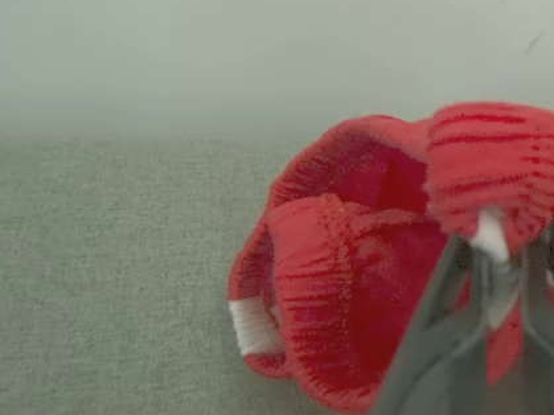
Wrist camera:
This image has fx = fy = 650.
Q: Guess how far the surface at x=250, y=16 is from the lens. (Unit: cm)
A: 38.1
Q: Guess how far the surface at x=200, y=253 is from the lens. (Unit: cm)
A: 25.3
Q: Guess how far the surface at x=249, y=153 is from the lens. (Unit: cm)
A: 30.8
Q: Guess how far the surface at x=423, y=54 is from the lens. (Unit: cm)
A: 40.9
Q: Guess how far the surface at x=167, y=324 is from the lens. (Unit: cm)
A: 22.7
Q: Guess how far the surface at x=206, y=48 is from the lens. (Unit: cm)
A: 39.1
